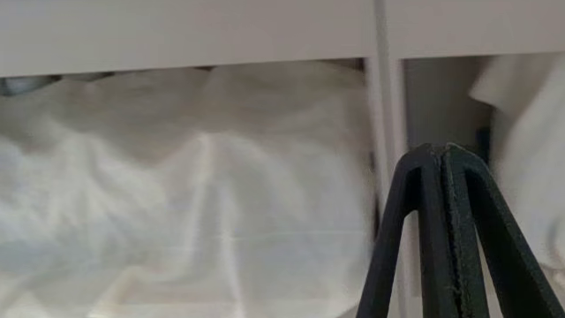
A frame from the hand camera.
Query: Has point (62,36) got more than 30 centimetres of space between it and the camera?
Result: Yes
Query: Has point (269,127) got more than 60 centimetres of space between it and the camera?
Result: Yes
Query: Has point (147,62) got more than 87 centimetres of space between it and the camera?
Result: No
Query: Has point (5,87) got more than 200 centimetres of space between it and the camera?
Result: No
Query: Has point (31,291) got more than 50 centimetres of space between it and the camera?
Result: Yes
